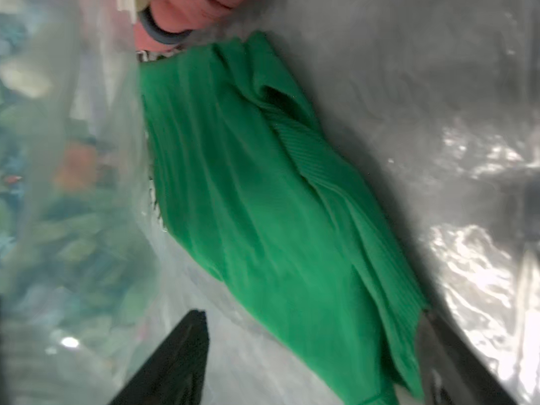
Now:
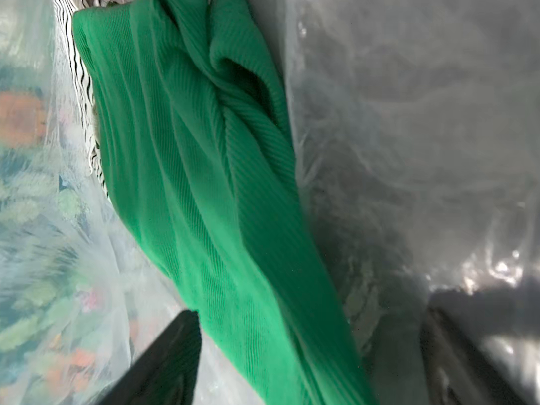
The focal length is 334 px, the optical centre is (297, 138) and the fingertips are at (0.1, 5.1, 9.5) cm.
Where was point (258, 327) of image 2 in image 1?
[299, 299]
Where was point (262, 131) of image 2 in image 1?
[305, 134]
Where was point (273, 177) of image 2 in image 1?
[316, 171]
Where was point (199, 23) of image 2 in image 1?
[243, 63]
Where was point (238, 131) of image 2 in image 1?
[288, 135]
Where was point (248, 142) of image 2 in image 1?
[297, 143]
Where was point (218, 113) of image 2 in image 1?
[266, 126]
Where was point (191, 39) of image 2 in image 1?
[239, 75]
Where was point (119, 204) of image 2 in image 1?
[171, 222]
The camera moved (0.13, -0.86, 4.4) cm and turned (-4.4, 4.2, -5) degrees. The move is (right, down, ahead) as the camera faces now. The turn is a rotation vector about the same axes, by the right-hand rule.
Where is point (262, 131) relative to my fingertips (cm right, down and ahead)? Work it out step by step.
Same point in image 1: (305, 134)
Lens distortion: small, but non-square pixels can throw off triangulation
Estimated depth ≈ 11.7 cm
Right of the camera = (x − centre x) × depth ÷ focal length = (262 − 297) × 11.7 ÷ 334 = -1.2 cm
Down from the camera = (y − centre y) × depth ÷ focal length = (131 − 138) × 11.7 ÷ 334 = -0.2 cm
From the fingertips = (right, down, depth) − fingertips = (-1.2, -0.2, 11.7) − (0.1, 5.1, 9.5) = (-1.3, -5.3, 2.2) cm
Between the fingers? no
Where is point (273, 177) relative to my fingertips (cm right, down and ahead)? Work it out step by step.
Same point in image 1: (316, 171)
Lens distortion: small
Without the rotation = (316, 171) rotated by (4.4, -4.2, 5) degrees = (290, 146)
Disparity in y = 146 − 177 = -31 px
Pixels from centre = 146 − 138 = 8 px
Depth = (focal length × move down − pixels from centre × move ahead) ÷ disparity = (334 × (-0.86) − 8 × 4.4) ÷ (-31) = (-287.24 − 35.2) ÷ (-31) = -322.44 ÷ (-31) = 10.4 cm
Right of the camera = (x − centre x) × depth ÷ focal length = (273 − 297) × 10.4 ÷ 334 = -0.7 cm
Down from the camera = (y − centre y) × depth ÷ focal length = (177 − 138) × 10.4 ÷ 334 = 1.2 cm
From the fingertips = (right, down, depth) − fingertips = (-0.7, 1.2, 10.4) − (0.1, 5.1, 9.5) = (-0.8, -3.9, 0.9) cm
Between the fingers? no
